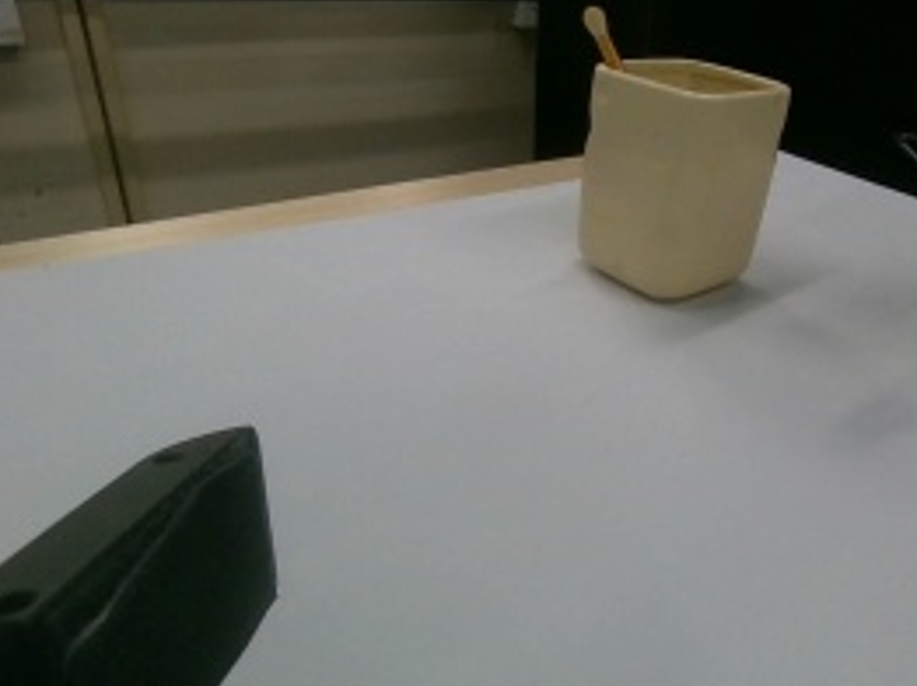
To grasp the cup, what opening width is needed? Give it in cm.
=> 9.8
